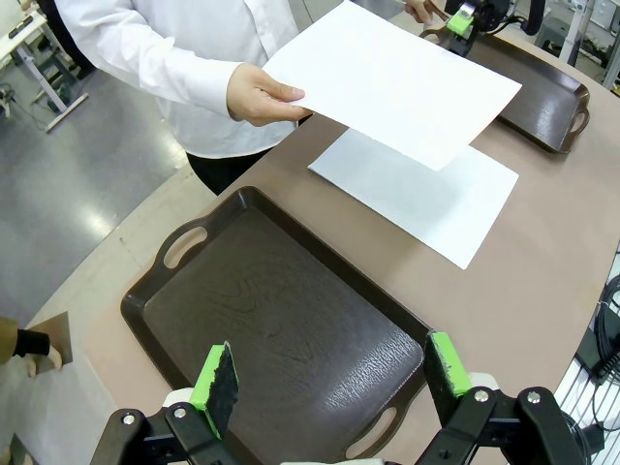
### Need depth of pixel (461, 255) from the camera.
Options: 0.6 ft | 0.8 ft | 1.6 ft | 1.1 ft
1.6 ft

### Which is closer to the camera if you compare pixel (48, 139) and pixel (273, 284)?
Options: pixel (273, 284) | pixel (48, 139)
pixel (273, 284)

### Give me the depth of pixel (17, 130).
Options: 7.3 ft | 18.0 ft | 28.3 ft | 11.5 ft
7.3 ft

### Could you estimate how far pixel (62, 343) is from the camera?
Options: 4.3 ft | 1.1 ft | 2.1 ft | 8.7 ft
4.3 ft

### For my depth test, please say which of pixel (387, 188) and pixel (174, 186) is the farther object.
Options: pixel (387, 188) | pixel (174, 186)
pixel (174, 186)

### What's the length of the vector from pixel (62, 343) to pixel (17, 130)?
Options: 31.6 ft | 7.2 ft | 15.1 ft | 3.4 ft
7.2 ft

